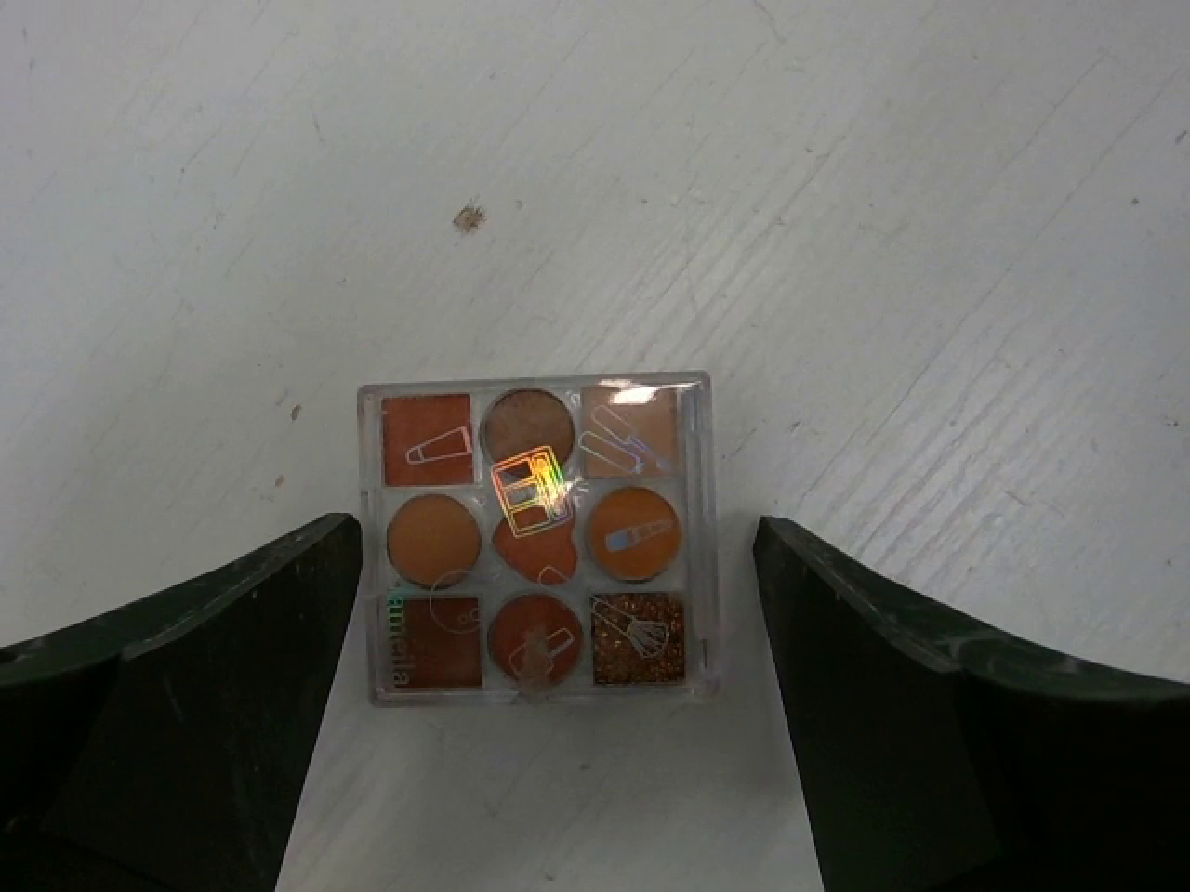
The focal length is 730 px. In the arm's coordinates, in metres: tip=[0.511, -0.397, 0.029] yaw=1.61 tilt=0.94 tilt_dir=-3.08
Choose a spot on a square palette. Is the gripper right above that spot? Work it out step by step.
Square palette: at (540, 510)
Spot straight below the gripper: (554, 535)
Gap right in the image ≈ -0.003 m
Gap up in the image ≈ 0.005 m
Image right, in the arm's axes = (cos(yaw), sin(yaw)) = (cos(1.61), sin(1.61)) = (-0.039, 0.999)
Image up, in the arm's axes = (-sin(yaw), cos(yaw)) = (-0.999, -0.039)
Move = gap right · image right + gap up · image up = -0.003 · (-0.039, 0.999) + 0.005 · (-0.999, -0.039) = (-0.005, -0.003) m
New position = tip + move = (0.511, -0.397) + (-0.005, -0.003) = (0.506, -0.400) m
Distance to move = √((-0.005)² + (-0.003)²) = 0.006 m
Lined up (within 0.02 m)? 0.006 < 0.02, so yes
